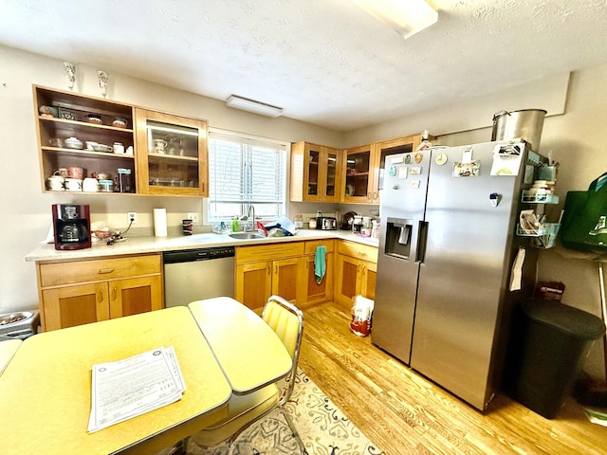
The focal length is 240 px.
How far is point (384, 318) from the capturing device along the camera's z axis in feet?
7.26

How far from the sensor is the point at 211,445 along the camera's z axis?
100 cm

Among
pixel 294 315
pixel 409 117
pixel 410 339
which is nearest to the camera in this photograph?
pixel 294 315

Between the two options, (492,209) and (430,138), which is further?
(430,138)

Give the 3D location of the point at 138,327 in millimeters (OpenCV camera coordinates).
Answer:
(-792, 482, 1176)

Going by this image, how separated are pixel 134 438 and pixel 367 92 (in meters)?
2.79

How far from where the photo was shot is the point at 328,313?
2945mm

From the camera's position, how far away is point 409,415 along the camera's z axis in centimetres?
160

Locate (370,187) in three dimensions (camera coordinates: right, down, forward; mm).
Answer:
(861, -519, 3146)

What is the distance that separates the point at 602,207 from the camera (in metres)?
1.66

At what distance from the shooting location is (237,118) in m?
2.90

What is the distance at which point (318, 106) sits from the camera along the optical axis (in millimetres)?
2820

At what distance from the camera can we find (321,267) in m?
3.00

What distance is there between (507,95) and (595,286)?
1.71m

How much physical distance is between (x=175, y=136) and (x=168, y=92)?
0.48 m

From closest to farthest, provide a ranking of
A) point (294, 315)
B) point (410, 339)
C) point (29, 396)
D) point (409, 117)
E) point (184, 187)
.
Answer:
1. point (29, 396)
2. point (294, 315)
3. point (410, 339)
4. point (184, 187)
5. point (409, 117)

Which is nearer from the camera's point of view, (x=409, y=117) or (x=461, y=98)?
(x=461, y=98)

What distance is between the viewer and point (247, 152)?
309 centimetres

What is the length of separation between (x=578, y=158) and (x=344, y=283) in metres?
2.33

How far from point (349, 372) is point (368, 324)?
615mm

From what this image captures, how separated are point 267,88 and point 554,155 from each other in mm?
2564

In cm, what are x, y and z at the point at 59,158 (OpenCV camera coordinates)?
(-206, -58, 206)
